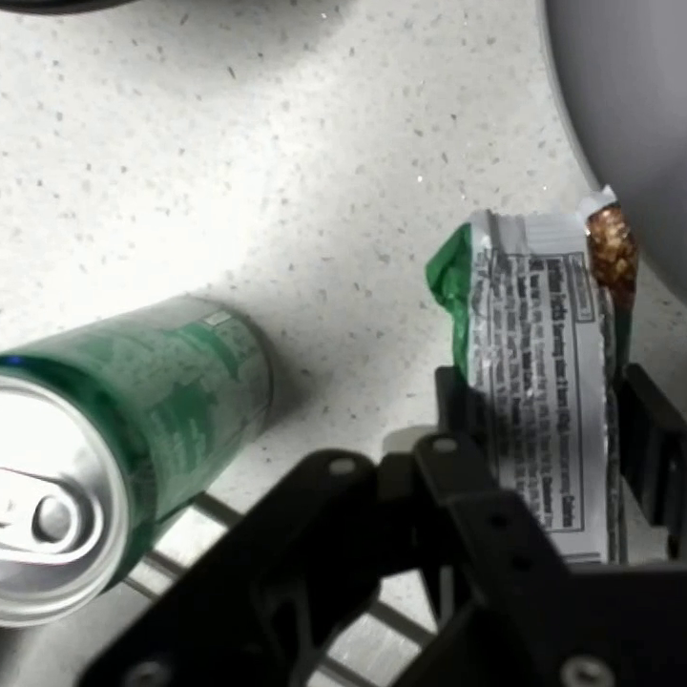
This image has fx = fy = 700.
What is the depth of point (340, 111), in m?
0.22
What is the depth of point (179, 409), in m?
0.16
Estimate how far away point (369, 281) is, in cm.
22.9
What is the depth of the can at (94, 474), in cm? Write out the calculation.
Physical span ≈ 5.1 cm
Opposite edges: (9, 350), (147, 552)
Span in the image = √((147 − 9)² + (552 − 350)²) = 245 px
Depth = focal length × physical span ÷ span in the image = 700 × 5.1 ÷ 245 = 14.6 cm
